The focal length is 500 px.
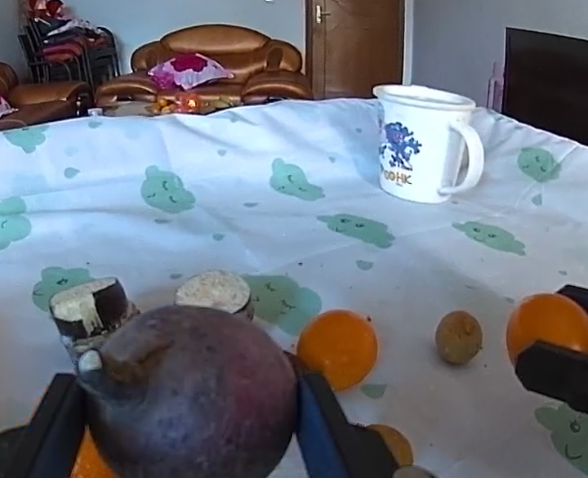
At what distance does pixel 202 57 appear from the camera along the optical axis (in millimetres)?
3477

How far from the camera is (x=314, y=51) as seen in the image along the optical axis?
421.5 centimetres

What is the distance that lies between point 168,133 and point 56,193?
0.407 ft

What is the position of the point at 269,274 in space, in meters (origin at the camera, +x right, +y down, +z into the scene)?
(-0.015, 0.022, 0.318)

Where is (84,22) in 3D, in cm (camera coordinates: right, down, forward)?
(-174.3, -192.9, 379.8)

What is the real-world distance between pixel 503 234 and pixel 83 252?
33.7 cm

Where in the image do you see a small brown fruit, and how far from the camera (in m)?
[458,338], 0.240 m

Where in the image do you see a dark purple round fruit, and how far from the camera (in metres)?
(195, 410), 0.095 metres

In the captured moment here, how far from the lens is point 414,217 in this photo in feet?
1.40

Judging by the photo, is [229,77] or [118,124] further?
[229,77]

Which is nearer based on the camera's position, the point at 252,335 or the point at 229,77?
the point at 252,335

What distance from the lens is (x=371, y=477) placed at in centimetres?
8.1

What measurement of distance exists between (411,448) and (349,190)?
1.025ft

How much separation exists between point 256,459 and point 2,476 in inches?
2.08

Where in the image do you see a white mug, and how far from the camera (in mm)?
(428, 145), 433 mm

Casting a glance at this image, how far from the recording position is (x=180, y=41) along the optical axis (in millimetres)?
3697

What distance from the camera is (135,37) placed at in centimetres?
403.4

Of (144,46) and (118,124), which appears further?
(144,46)

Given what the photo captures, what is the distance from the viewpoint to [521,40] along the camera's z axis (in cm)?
178.1

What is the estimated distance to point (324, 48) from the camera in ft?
13.81
